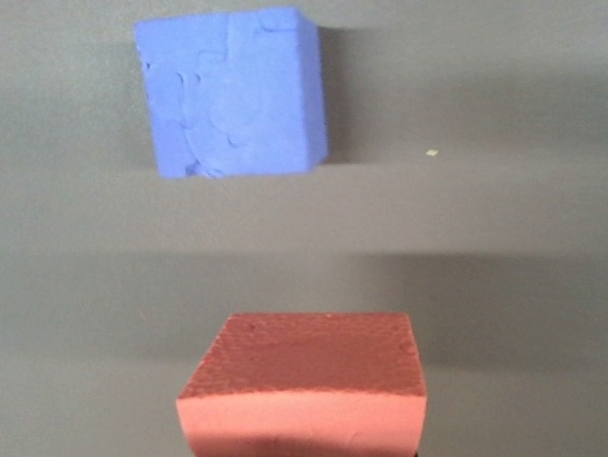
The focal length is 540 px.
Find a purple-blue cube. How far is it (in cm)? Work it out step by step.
Position in the image: (231, 79)
Endpoints: (224, 12), (239, 174)
Size in the image = √((239 − 224)² + (174 − 12)²) = 163 px
Real size ≈ 5.8 cm
Distance from the camera = focal length × real size / size in the image = 540 × 5.8 / 163 = 19.2 cm
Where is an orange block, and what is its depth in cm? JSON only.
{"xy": [301, 406], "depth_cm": 13.2}
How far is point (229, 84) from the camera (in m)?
0.199
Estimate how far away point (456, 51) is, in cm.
24.1
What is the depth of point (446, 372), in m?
0.300
